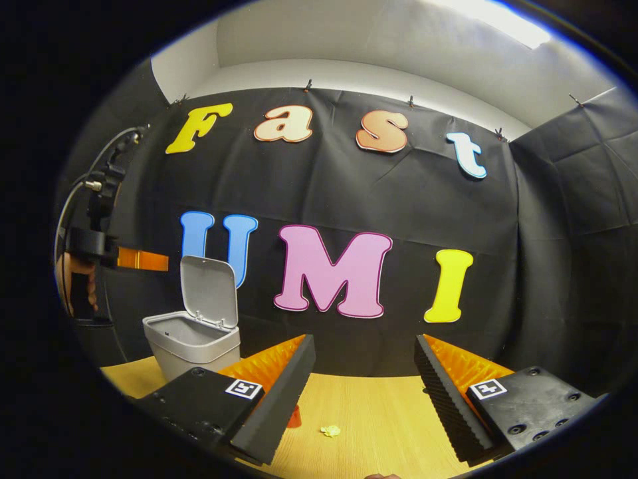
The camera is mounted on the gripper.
1. What is the depth value of point (431, 206), in cm? Digits only.
62.3
2. Report the depth value at point (397, 287). Answer in cm. Digits only.
59.9
3. Could you work out the distance between point (274, 245) and point (397, 287), in cm? Digits only.
39.9
4. Quick one: depth of point (274, 245), in cm? Digits only.
63.8
5. Next, the distance between point (431, 206) and point (514, 339). Answer in cm. Digits only.
72.2
6. Could you tell me how far apart point (283, 283) and point (255, 187) really are, in cm? Digits only.
35.4
7. Guess how far point (255, 187) is from the lens. Answer in cm. Digits only.
66.1
